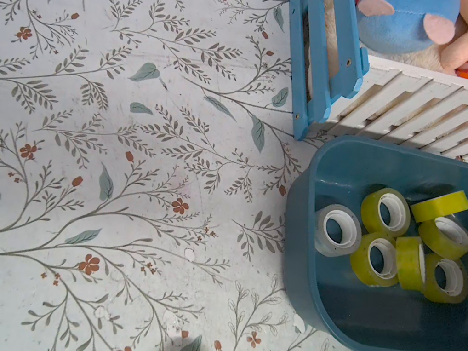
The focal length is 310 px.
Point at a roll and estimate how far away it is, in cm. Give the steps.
Location: (335, 213)
Edge pixels: (337, 204), (338, 255)
Size in pixels = √((338 - 337)² + (255 - 204)²) = 51 px
Actual size ≈ 4.7 cm
Depth = focal length × actual size / size in pixels = 310 × 4.7 / 51 = 28.6 cm
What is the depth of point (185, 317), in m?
0.261
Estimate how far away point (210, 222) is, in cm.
28.8
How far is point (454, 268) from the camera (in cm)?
31.9
